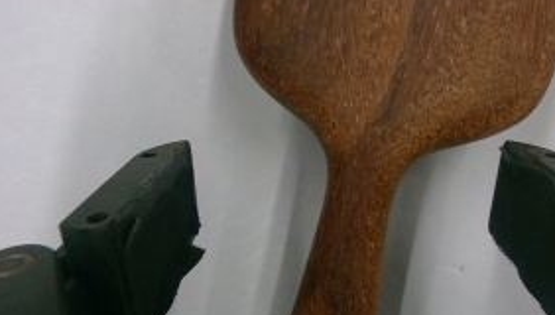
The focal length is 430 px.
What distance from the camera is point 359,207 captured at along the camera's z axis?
0.10 meters

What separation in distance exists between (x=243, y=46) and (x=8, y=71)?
0.297 ft

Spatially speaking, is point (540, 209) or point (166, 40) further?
point (166, 40)

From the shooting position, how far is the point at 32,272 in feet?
0.23

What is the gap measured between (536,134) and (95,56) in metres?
0.14

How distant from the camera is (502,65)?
9.6cm

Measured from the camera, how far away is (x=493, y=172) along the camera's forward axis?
5.05 inches

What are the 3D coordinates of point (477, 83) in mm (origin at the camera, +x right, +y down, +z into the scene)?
(46, -17, 96)

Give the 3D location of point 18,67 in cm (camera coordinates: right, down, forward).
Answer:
(-8.5, -2.9, 15.2)

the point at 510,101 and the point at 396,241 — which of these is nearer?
the point at 510,101

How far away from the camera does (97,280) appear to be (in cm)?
7.2

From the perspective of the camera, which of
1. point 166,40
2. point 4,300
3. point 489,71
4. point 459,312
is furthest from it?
point 166,40

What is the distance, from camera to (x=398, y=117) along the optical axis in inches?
3.87

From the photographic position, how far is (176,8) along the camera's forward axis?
0.15 m

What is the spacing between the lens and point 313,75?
4.04 inches

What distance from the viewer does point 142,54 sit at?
0.483ft

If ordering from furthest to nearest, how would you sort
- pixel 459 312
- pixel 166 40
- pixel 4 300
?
pixel 166 40
pixel 459 312
pixel 4 300

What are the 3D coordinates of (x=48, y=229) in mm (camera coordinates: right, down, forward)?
(-73, 23, 143)

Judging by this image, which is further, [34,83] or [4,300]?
[34,83]

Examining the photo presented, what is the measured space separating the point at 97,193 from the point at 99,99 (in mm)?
73

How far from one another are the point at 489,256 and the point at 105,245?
0.358ft

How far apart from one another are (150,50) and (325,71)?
71mm

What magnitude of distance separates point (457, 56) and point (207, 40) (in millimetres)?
82
